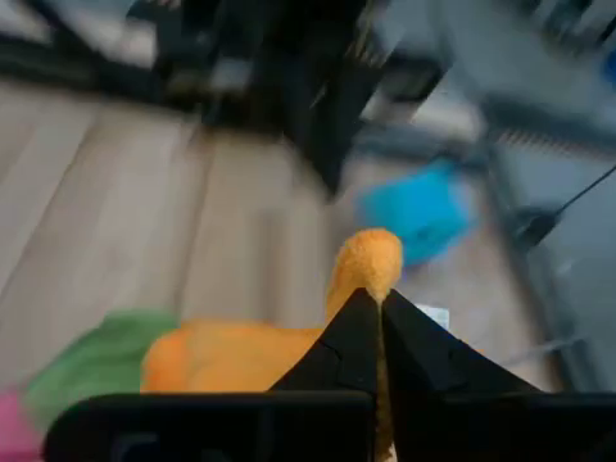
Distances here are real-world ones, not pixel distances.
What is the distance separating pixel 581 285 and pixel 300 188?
172.9 centimetres

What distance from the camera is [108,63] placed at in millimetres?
497

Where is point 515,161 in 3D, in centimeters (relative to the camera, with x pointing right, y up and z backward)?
(114.4, 38.6, -221.0)

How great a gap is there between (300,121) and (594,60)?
448.7 cm

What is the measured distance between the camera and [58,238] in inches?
15.42

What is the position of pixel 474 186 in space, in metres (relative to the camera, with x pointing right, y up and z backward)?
(0.248, 0.066, -0.602)

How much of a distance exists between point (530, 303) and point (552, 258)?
5.077 ft

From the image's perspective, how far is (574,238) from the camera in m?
1.916

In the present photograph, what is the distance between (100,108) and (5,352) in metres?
0.297

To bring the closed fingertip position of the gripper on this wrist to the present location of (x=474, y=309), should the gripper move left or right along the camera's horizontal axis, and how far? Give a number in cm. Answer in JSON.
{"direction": "right", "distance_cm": 17.0}

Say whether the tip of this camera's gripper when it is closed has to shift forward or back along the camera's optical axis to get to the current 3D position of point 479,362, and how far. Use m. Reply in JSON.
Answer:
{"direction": "back", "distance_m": 0.043}

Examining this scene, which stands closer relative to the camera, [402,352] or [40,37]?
[402,352]

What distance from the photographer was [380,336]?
93 millimetres

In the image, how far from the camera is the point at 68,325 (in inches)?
13.65

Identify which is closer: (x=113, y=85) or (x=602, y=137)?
(x=113, y=85)

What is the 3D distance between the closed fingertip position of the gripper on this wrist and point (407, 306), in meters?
0.017

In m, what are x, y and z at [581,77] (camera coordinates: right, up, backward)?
(2.280, 1.278, -3.274)

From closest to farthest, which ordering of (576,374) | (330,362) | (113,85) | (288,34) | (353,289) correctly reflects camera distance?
(330,362) → (353,289) → (288,34) → (576,374) → (113,85)

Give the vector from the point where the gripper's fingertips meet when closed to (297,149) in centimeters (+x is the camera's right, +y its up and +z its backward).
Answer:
(-2.6, 7.1, -15.9)

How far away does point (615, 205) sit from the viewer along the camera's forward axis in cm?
218.8

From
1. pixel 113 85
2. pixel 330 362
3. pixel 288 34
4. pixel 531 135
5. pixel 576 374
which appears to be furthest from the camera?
pixel 531 135

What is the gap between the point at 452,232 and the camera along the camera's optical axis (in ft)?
1.476

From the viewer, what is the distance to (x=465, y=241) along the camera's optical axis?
524 mm

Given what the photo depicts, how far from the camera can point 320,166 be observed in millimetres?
248

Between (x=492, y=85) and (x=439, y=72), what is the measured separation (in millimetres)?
2840

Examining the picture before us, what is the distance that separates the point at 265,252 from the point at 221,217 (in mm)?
61

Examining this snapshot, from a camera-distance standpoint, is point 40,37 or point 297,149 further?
point 40,37
